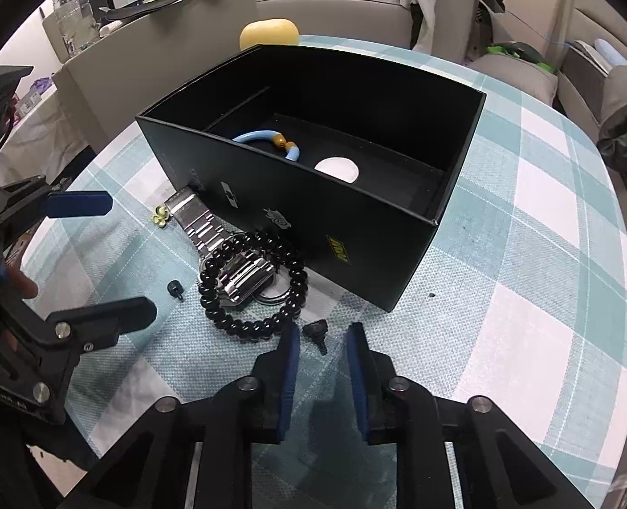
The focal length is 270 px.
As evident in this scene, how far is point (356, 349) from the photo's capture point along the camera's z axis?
98 mm

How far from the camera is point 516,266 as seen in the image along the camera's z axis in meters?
0.138

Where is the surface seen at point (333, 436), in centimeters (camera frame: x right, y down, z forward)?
(0.8, 8.2, 10.3)

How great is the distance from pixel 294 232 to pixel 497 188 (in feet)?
0.529

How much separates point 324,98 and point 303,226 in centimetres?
12.9

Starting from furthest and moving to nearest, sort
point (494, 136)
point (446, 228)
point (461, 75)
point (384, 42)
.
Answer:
point (384, 42), point (461, 75), point (494, 136), point (446, 228)

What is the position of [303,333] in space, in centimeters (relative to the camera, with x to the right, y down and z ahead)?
(-0.5, 3.8, 13.0)

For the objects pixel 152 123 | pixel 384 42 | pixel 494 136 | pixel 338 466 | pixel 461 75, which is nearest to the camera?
pixel 338 466

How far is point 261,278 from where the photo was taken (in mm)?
126

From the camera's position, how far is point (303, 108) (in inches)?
8.04

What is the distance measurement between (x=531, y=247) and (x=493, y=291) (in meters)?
0.053

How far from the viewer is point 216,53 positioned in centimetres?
35.9

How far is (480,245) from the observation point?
0.147 m

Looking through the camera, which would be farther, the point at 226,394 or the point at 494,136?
the point at 494,136

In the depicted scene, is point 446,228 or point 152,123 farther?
point 446,228

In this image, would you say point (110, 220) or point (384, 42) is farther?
point (384, 42)

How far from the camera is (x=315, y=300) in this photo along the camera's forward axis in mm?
138

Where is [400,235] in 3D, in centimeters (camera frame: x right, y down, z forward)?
(2.7, -0.6, 8.2)

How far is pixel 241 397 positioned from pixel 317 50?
0.663ft

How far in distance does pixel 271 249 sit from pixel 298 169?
2.11 inches

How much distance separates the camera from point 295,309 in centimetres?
12.9

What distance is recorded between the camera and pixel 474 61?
91.9 centimetres

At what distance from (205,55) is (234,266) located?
0.434 metres
